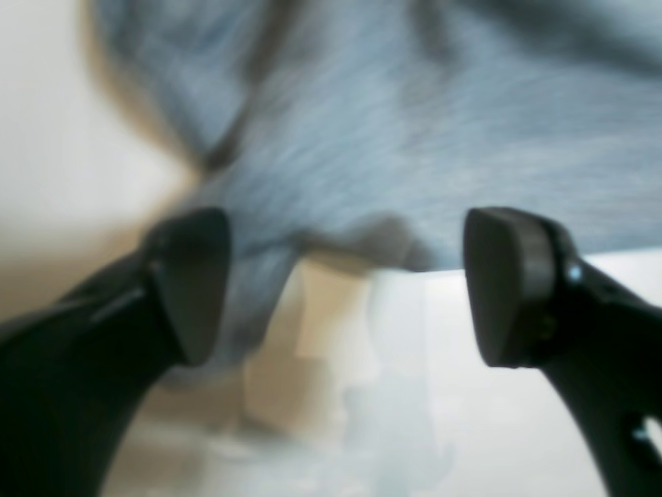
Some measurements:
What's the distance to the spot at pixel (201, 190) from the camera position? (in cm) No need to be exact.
14 cm

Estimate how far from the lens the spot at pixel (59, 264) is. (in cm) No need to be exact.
16 cm

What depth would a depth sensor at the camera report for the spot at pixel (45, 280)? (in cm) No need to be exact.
16 cm

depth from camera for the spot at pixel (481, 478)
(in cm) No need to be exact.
16 cm

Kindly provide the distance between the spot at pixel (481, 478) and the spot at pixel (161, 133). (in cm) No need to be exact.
20 cm

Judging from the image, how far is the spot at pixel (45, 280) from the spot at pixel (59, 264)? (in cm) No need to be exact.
1 cm

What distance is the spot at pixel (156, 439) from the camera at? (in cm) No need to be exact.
16 cm

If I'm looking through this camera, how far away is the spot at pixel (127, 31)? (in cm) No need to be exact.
15 cm

